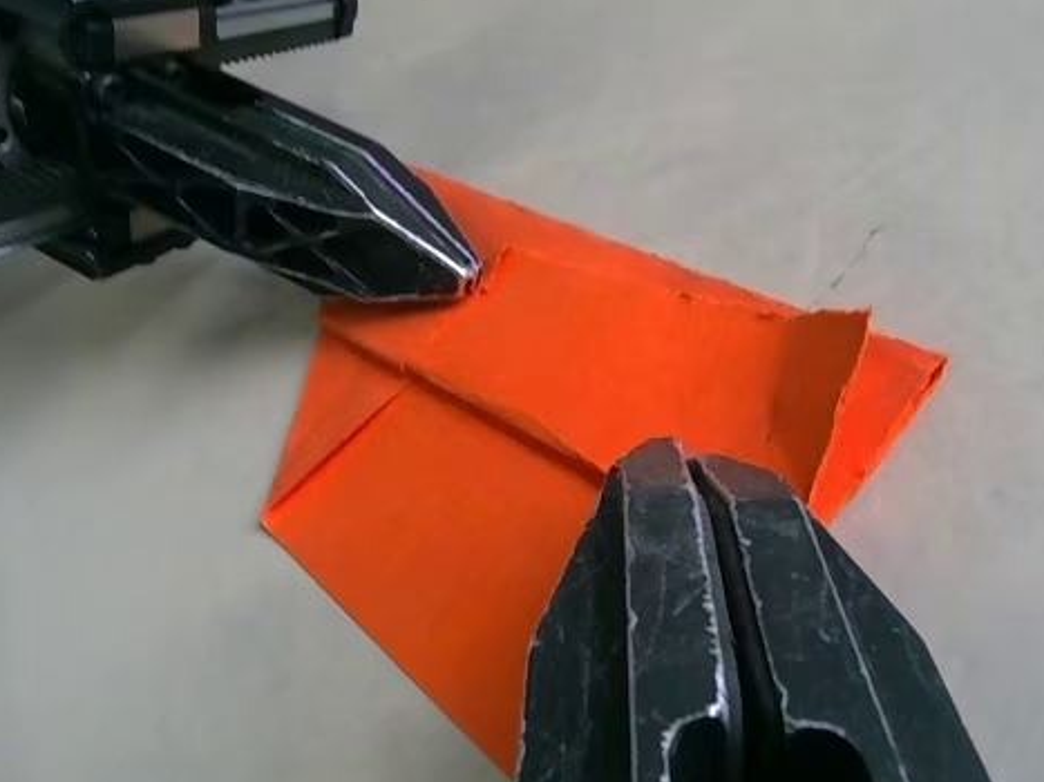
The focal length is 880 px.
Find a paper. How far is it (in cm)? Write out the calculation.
Position in the image: (459, 432)
Edge pixels: (392, 652), (690, 270)
Apparent span = √((690 − 392)² + (652 − 270)²) = 484 px
Actual span ≈ 7.4 cm
Distance from the camera = focal length × actual span / apparent span = 880 × 7.4 / 484 = 13.5 cm
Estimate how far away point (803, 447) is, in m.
0.116
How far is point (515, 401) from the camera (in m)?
0.137
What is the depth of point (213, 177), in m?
0.142
